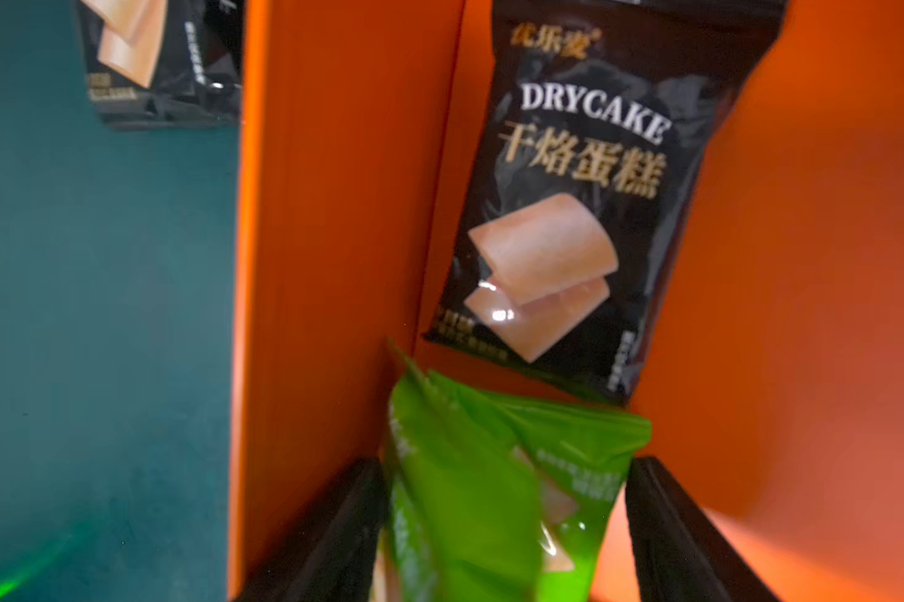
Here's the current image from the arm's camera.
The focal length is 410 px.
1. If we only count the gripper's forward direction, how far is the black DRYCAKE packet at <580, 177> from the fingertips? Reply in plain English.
Still 0.7 inches.
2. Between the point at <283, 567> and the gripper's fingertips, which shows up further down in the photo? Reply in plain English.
The point at <283, 567> is further down in the photo.
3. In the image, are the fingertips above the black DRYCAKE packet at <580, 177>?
No.
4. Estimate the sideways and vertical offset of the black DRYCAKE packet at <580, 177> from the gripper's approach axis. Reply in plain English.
Shift 0.7 inches right and 2.5 inches up.
